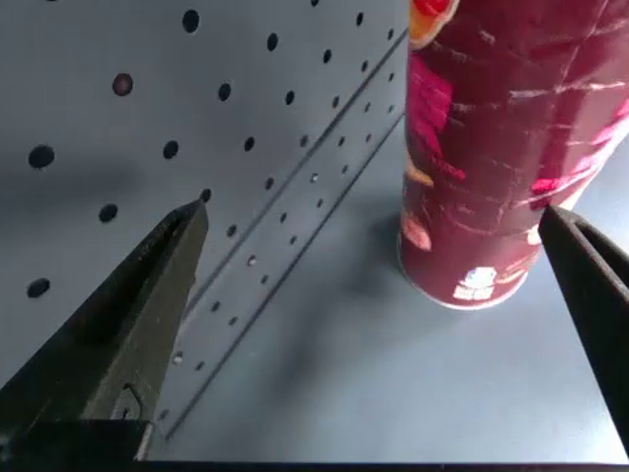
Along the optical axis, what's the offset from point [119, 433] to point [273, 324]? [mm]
128
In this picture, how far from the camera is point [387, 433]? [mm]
165
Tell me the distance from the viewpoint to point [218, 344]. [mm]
186
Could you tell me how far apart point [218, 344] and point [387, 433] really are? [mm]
79
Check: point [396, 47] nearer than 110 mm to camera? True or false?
false
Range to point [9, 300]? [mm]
102
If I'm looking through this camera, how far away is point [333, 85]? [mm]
181
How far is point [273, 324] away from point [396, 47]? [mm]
150
